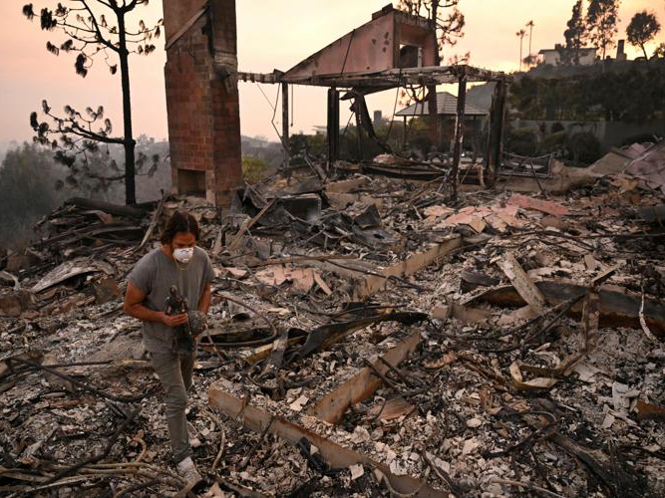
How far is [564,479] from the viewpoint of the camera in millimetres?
3133

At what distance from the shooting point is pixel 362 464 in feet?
10.1

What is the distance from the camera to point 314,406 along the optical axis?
3.59m

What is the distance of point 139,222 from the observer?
968cm

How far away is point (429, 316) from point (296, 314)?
1.64 metres

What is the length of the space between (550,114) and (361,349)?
26.0 m

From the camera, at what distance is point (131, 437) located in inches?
131

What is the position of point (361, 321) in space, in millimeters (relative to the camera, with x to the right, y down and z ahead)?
(312, 784, 4860)

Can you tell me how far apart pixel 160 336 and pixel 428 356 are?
9.67ft

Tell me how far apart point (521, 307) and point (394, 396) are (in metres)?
2.36

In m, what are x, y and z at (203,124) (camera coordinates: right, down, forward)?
(-2.85, -2.75, 9.86)

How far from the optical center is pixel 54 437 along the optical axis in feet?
10.7

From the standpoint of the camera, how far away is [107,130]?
12.4 meters

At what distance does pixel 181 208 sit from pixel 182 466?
7.88 metres

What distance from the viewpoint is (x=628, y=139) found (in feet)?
67.2

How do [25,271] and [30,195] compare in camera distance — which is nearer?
[25,271]

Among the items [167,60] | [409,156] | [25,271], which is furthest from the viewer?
[409,156]

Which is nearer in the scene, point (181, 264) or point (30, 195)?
point (181, 264)

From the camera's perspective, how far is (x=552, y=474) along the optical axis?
3174 mm

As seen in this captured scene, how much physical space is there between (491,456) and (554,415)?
0.81 m

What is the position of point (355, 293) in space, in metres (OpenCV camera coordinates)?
(0.32, 0.62, 6.22)

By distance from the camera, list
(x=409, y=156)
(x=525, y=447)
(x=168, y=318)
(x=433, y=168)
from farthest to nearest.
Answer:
(x=409, y=156), (x=433, y=168), (x=525, y=447), (x=168, y=318)
